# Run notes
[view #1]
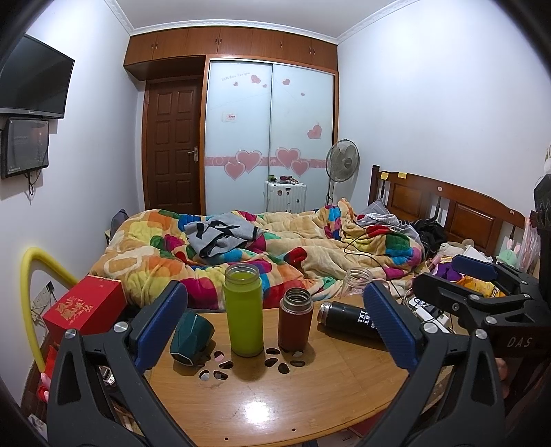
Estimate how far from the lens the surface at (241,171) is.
227 cm
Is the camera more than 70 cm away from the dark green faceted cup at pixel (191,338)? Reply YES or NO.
NO
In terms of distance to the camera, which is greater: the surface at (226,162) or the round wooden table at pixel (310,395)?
the surface at (226,162)
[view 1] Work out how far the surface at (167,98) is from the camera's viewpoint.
222 cm
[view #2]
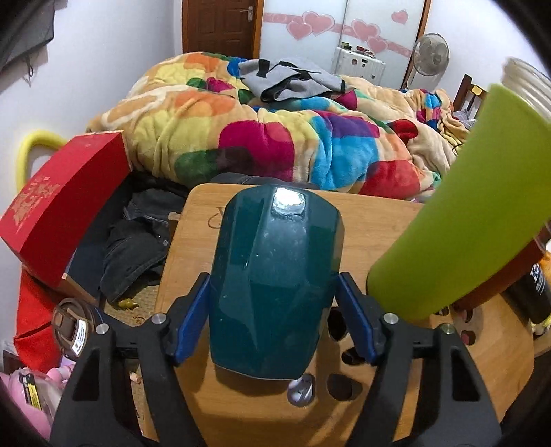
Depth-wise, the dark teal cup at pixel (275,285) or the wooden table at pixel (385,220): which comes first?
the dark teal cup
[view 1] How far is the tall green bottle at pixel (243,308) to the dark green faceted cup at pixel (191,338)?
12 cm
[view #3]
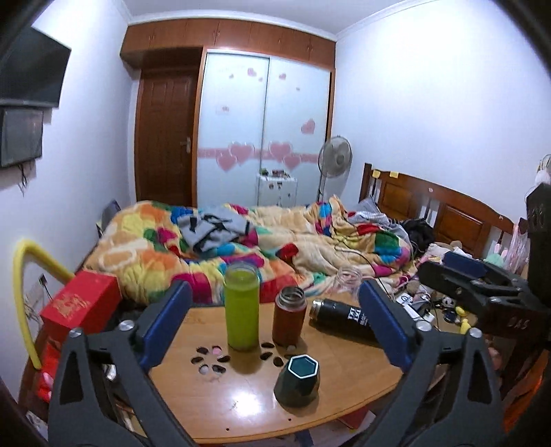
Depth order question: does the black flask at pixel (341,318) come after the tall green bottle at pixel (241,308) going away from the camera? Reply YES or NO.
YES
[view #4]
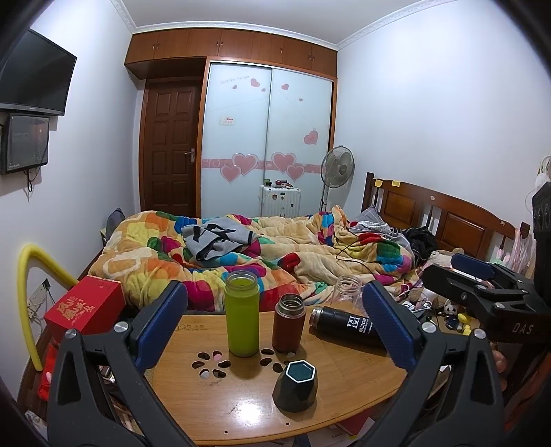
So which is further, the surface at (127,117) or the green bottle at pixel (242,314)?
the surface at (127,117)
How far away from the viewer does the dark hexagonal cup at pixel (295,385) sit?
24 cm
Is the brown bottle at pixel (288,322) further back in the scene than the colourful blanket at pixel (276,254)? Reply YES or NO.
NO
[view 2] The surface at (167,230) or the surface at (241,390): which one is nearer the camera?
the surface at (241,390)
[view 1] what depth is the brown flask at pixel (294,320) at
33 cm
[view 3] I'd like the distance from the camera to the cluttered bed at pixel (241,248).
86 cm
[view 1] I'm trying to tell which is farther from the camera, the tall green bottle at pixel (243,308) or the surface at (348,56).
the surface at (348,56)
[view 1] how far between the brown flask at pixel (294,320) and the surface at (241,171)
211 cm
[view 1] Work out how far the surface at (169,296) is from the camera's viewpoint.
10 cm
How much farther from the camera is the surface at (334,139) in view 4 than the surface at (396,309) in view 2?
227 cm
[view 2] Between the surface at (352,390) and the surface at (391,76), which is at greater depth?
the surface at (391,76)
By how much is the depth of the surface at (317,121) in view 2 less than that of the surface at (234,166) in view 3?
187 cm
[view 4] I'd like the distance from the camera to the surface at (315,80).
213 cm
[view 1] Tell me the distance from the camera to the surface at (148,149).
239 cm
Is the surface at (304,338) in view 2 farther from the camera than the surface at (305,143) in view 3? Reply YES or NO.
NO
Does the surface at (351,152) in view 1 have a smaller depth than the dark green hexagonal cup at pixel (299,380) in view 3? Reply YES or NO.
NO
